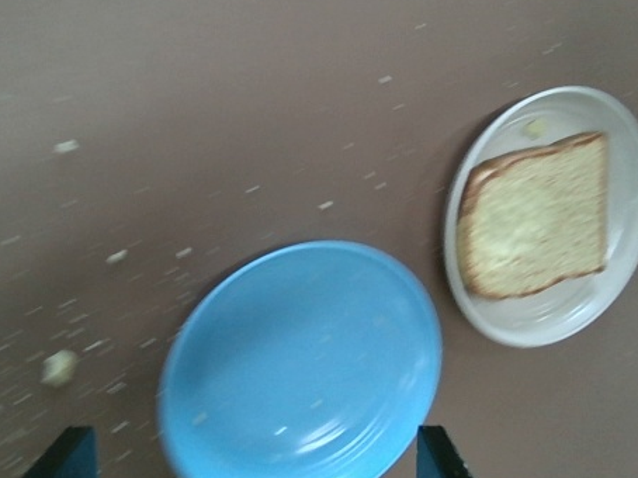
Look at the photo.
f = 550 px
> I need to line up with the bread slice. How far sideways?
right by 189 mm
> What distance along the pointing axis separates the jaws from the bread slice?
245 mm
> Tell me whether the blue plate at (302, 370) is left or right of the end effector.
right
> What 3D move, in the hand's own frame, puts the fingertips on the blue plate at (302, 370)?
right by 17 mm, down by 53 mm, forward by 213 mm
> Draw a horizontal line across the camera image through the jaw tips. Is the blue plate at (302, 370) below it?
no
